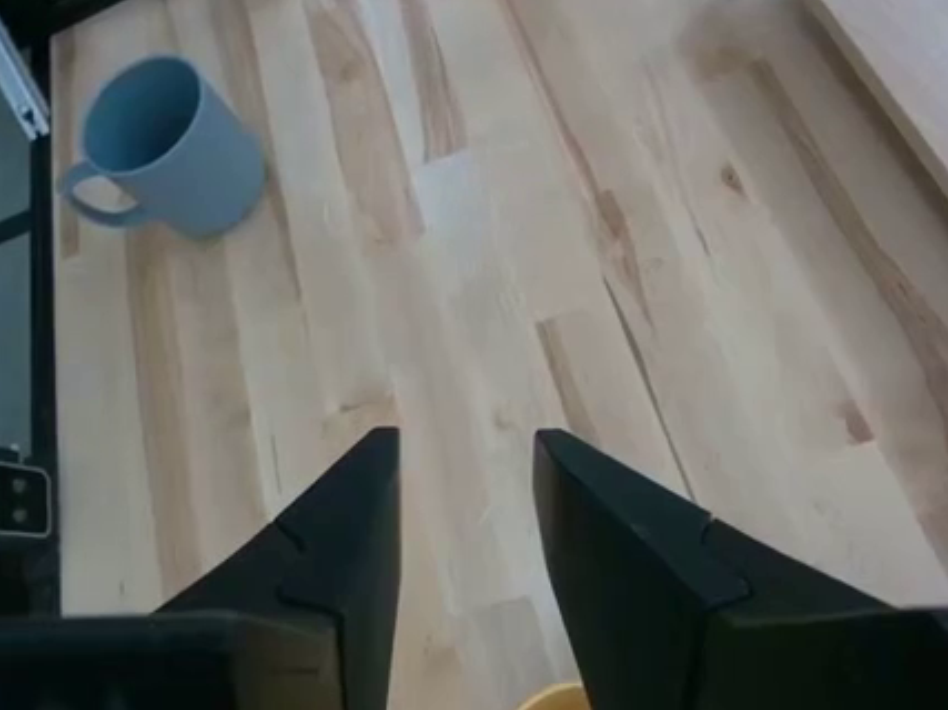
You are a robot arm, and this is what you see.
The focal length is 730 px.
The grey-blue mug near (185,196) width, in inches?
About 4.5 in.
how far between the yellow cup near (565,706) and the grey-blue mug near (185,196)
Use inches.
About 13.6 in.
How far into the scene is the grey-blue mug near (185,196), counting from the camera, in inches?
About 17.4 in.
